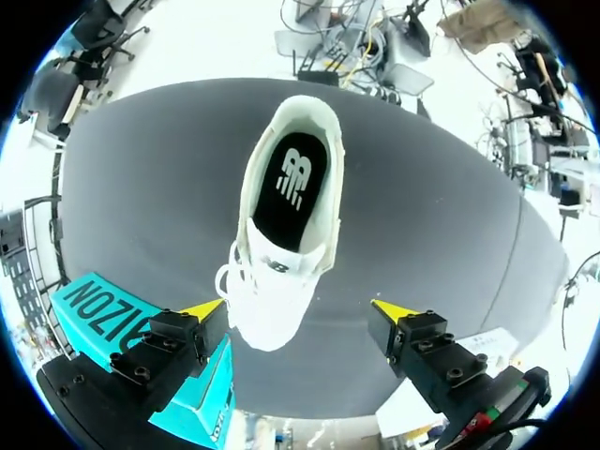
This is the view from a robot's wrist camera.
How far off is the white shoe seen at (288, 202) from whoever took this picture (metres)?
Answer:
0.20
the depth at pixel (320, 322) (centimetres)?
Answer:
28
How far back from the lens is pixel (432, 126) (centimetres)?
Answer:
22
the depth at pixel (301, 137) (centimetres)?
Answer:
17
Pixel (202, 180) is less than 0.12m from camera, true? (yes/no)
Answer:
No.
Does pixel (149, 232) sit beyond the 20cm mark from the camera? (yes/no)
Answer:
Yes.
